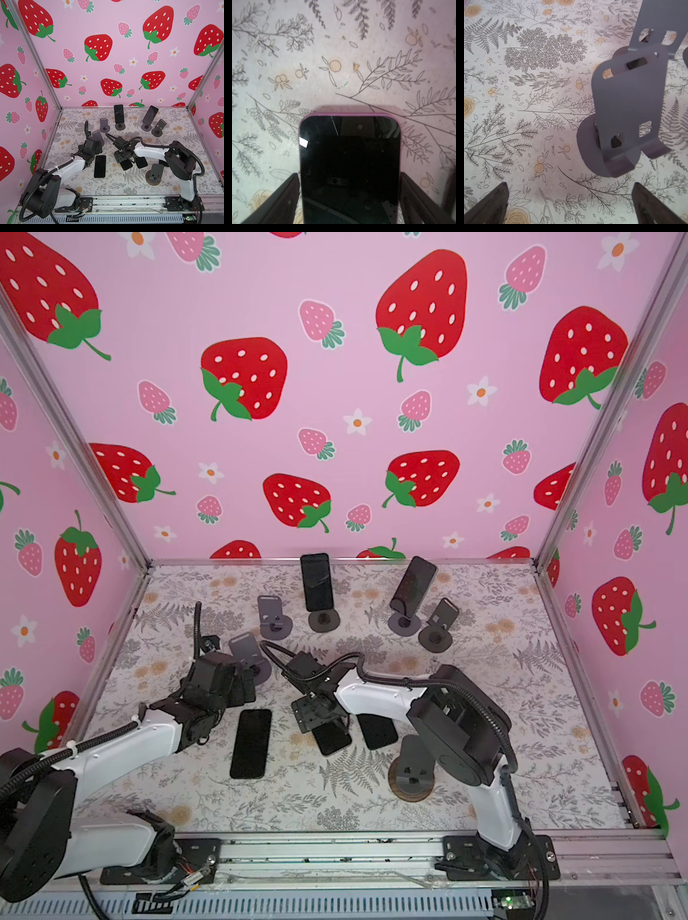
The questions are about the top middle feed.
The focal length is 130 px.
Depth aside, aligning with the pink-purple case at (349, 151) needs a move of 0.002 metres right and 0.022 metres up.
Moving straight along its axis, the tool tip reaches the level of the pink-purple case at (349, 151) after 0.006 metres.
